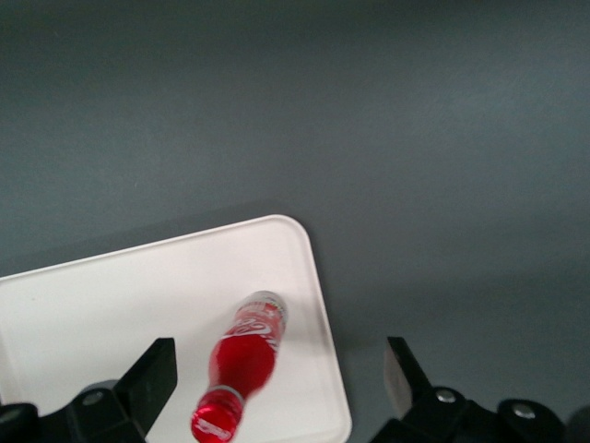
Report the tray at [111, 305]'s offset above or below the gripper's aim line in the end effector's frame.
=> Down: 67 mm
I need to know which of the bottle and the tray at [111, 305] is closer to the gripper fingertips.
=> The bottle
